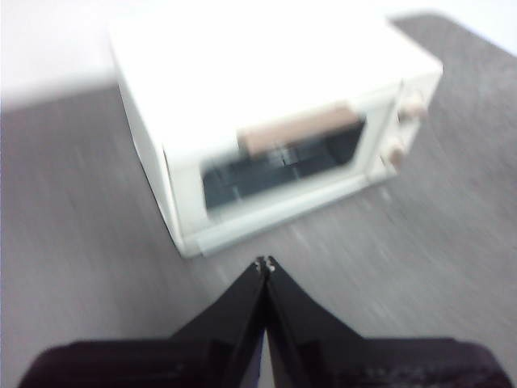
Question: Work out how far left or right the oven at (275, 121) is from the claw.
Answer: right by 0.4 inches

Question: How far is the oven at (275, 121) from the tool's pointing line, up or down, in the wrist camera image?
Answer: up by 0.3 inches

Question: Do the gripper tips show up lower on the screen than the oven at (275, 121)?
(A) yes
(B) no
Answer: (A) yes

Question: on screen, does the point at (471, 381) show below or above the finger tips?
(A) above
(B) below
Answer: (B) below

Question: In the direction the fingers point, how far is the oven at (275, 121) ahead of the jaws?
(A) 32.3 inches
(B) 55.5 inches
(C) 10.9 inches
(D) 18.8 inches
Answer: (C) 10.9 inches

